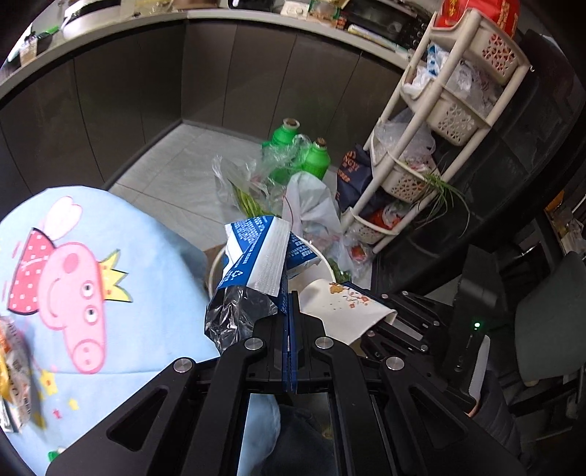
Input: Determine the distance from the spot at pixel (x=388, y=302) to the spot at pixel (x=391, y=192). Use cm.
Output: 59.2
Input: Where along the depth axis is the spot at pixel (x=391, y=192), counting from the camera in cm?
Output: 69.2
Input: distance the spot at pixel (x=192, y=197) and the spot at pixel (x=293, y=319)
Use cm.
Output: 99.3
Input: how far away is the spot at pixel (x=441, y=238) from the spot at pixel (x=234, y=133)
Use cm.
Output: 122.1
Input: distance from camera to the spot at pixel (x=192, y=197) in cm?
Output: 95.0
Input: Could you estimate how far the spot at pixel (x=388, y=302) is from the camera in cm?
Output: 21.0
